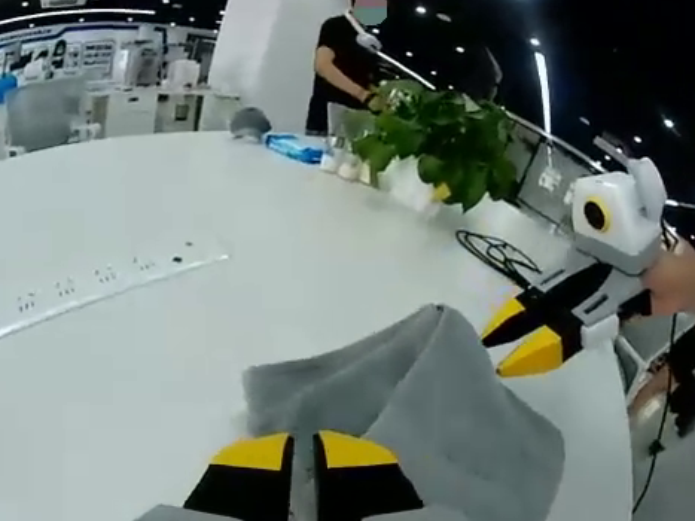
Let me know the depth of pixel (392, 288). 368 mm.
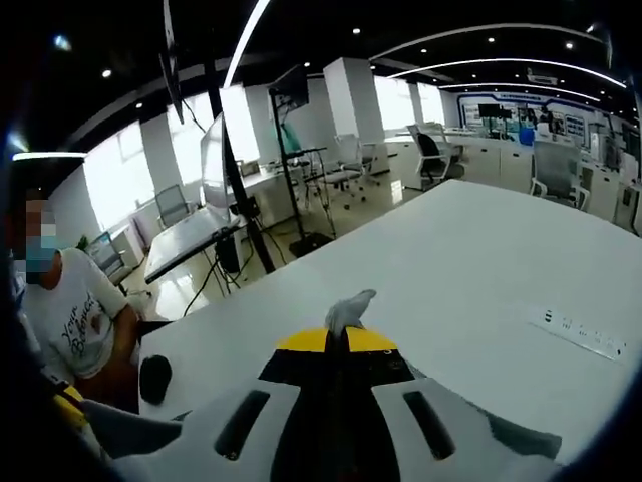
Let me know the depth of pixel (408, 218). 562 mm.
